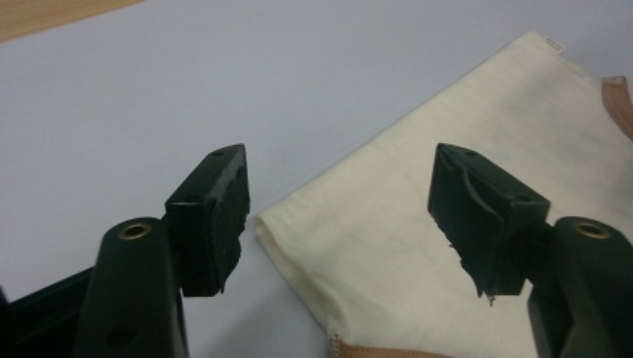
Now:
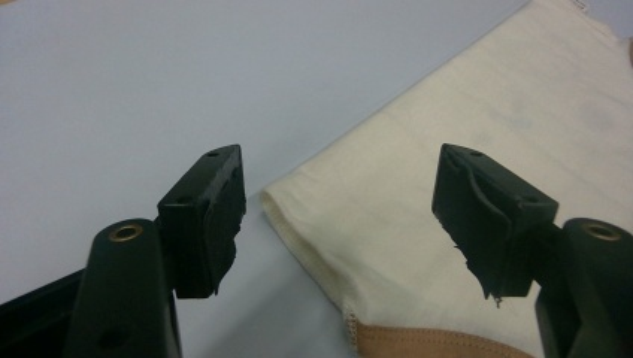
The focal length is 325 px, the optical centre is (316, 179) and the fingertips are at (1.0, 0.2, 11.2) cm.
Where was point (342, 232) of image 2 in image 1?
[329, 256]
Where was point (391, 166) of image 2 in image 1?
[377, 194]
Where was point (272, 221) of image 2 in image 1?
[264, 244]
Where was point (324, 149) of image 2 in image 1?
[315, 178]
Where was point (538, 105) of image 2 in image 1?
[516, 139]
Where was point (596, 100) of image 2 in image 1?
[571, 136]
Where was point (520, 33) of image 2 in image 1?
[500, 72]
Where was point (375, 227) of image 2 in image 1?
[360, 252]
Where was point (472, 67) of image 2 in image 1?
[456, 103]
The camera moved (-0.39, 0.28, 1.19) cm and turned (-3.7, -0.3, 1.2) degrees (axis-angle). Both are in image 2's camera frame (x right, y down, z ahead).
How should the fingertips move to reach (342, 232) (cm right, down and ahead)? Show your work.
Match in image 1: (329, 256)
Lens distortion: small
Corrected for the turn = (329, 256) rotated by (3.7, 0.3, -1.2) degrees = (332, 234)
Shift in x = 332 - 342 = -10 px
Pixels from centre = 332 - 316 = 16 px
Depth = (focal length * move right - pixels from centre * move ahead) / shift = (325 * (-0.39) - 16 * 1.19) / (-10) = (-126.75 - 19.04) / (-10) = -145.79 / (-10) = 14.6 cm
Right of the camera = (x - centre x) * depth / focal length = (342 - 316) * 14.6 / 325 = 1.2 cm
Down from the camera = (y - centre y) * depth / focal length = (232 - 179) * 14.6 / 325 = 2.4 cm
From the fingertips = (right, down, depth) - fingertips = (1.2, 2.4, 14.6) - (1.0, 0.2, 11.2) = (0.2, 2.2, 3.4) cm
Between the fingers? no
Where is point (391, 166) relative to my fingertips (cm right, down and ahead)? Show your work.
Match in image 1: (377, 194)
Lens distortion: small
Corrected for the turn = (377, 194) rotated by (3.7, 0.3, -1.2) degrees = (379, 172)
Shift in x = 379 - 391 = -12 px
Pixels from centre = 379 - 316 = 63 px
Depth = (focal length * move right - pixels from centre * move ahead) / shift = (325 * (-0.39) - 63 * 1.19) / (-12) = (-126.75 - 74.97) / (-12) = -201.72 / (-12) = 16.8 cm
Right of the camera = (x - centre x) * depth / focal length = (391 - 316) * 16.8 / 325 = 3.9 cm
Down from the camera = (y - centre y) * depth / focal length = (166 - 179) * 16.8 / 325 = -0.7 cm
From the fingertips = (right, down, depth) - fingertips = (3.9, -0.7, 16.8) - (1.0, 0.2, 11.2) = (2.9, -0.9, 5.6) cm
Between the fingers? no
